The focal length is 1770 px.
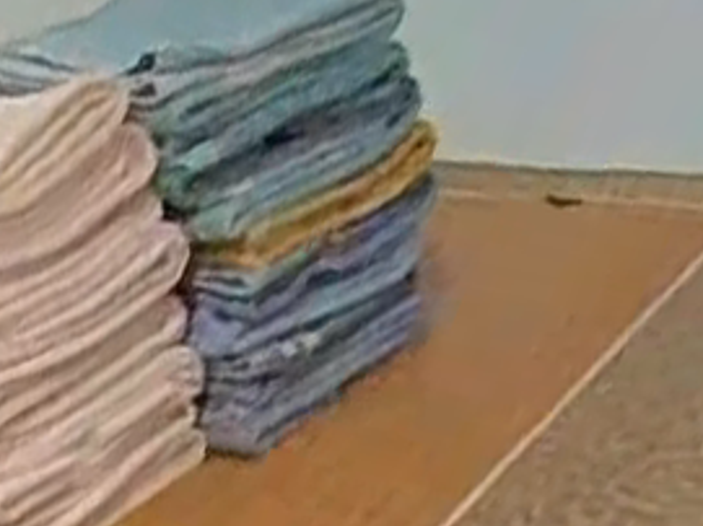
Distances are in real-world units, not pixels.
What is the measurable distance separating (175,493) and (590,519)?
0.187 metres

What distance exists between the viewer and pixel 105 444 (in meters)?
0.800

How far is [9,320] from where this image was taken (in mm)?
752

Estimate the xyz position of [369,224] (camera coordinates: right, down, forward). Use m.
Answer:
(0.009, -0.020, 0.914)

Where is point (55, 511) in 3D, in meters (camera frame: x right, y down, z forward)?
(-0.130, 0.110, 0.773)

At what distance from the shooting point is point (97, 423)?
797 mm

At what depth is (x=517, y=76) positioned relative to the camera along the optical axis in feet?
3.160

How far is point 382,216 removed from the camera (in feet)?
3.027

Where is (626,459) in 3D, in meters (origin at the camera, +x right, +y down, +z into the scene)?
(0.125, 0.091, 0.835)

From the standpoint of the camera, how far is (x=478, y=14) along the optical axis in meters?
0.876

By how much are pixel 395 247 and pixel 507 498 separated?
189 mm

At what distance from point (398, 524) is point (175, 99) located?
9.36 inches

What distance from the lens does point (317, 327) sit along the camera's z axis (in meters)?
0.892

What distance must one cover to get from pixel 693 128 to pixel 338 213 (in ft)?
0.849

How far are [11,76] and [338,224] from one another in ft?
0.588

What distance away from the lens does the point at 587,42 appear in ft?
3.012

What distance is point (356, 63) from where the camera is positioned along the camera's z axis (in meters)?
0.864

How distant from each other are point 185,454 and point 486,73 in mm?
272
